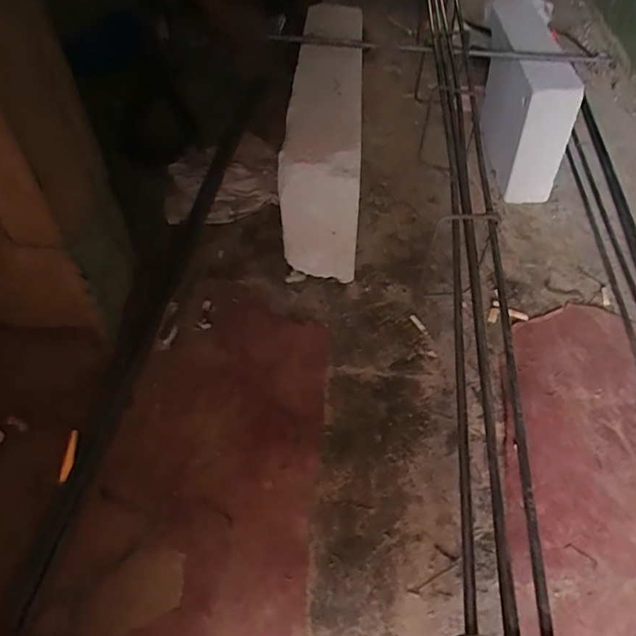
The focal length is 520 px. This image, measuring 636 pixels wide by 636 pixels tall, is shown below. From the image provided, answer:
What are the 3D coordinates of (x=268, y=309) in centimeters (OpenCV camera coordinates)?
(-7.1, -1.2, 74.7)

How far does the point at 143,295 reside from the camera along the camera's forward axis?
0.743 metres

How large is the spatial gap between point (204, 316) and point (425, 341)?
31.1 cm

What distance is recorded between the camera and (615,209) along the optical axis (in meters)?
0.914

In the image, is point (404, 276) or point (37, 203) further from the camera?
point (404, 276)

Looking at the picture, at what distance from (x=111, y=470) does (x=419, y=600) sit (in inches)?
13.83

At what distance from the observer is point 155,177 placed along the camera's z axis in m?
0.910

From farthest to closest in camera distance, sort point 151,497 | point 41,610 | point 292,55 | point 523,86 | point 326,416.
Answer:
point 292,55 > point 523,86 > point 326,416 > point 151,497 > point 41,610

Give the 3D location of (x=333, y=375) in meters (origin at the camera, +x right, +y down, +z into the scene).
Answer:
(0.020, 0.075, 0.681)

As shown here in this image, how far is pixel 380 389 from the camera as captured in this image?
66.6cm

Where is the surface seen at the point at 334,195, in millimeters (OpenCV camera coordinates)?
(21, -153, 655)

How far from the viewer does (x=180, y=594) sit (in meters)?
0.519

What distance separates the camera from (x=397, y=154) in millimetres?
1118

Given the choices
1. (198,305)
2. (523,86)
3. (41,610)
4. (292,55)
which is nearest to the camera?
(41,610)

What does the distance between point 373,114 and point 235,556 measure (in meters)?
0.842

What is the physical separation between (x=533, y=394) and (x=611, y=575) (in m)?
0.213

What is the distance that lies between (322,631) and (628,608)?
294 mm

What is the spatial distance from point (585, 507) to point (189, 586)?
1.385 feet

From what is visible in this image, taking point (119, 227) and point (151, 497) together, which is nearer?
point (151, 497)

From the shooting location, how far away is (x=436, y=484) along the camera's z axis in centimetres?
58.5

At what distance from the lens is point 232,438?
615mm

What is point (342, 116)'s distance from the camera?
680 millimetres

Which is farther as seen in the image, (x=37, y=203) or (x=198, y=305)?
(x=198, y=305)
